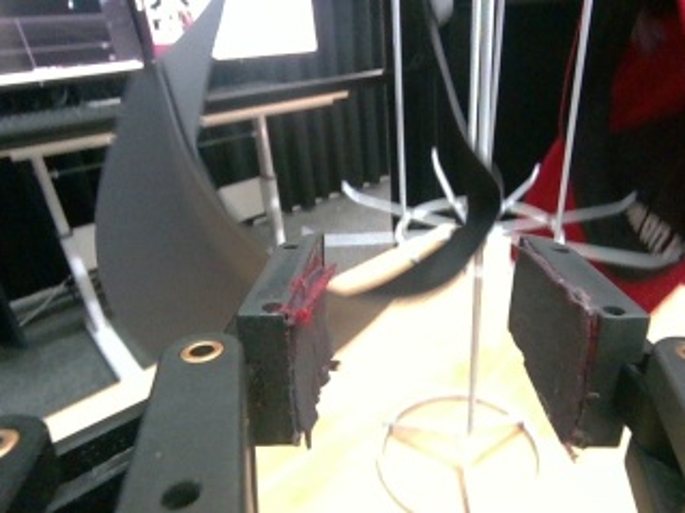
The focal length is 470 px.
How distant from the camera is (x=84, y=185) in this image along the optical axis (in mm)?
1891

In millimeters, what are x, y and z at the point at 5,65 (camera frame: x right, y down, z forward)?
(-893, -508, 1296)

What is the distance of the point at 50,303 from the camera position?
1.923 metres

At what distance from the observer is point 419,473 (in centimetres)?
36.3

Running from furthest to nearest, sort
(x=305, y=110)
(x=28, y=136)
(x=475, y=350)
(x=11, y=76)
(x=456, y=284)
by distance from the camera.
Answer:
1. (x=305, y=110)
2. (x=11, y=76)
3. (x=28, y=136)
4. (x=456, y=284)
5. (x=475, y=350)

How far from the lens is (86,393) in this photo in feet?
4.683

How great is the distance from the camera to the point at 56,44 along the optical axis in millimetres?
1356

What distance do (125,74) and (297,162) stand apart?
1.134 m

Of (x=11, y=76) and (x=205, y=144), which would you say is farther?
(x=205, y=144)

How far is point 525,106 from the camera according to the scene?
144.1 cm

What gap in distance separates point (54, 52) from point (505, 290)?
55.69 inches

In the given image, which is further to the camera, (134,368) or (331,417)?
(134,368)

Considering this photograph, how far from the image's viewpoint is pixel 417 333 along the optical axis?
0.531 meters

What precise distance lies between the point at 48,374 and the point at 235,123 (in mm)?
1237

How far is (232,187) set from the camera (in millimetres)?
1852

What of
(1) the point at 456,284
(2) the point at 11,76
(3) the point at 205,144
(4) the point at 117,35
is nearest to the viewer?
(1) the point at 456,284

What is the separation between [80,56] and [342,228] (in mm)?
1302

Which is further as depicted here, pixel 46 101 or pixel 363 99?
pixel 363 99

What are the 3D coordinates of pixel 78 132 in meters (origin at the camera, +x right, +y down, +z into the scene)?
(-0.535, -0.253, 0.981)

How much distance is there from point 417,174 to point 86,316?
52.80 inches

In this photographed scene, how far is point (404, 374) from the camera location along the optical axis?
0.470m

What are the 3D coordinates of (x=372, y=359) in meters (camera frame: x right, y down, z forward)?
(0.033, 0.110, 0.496)

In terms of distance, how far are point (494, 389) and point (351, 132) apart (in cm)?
240.6
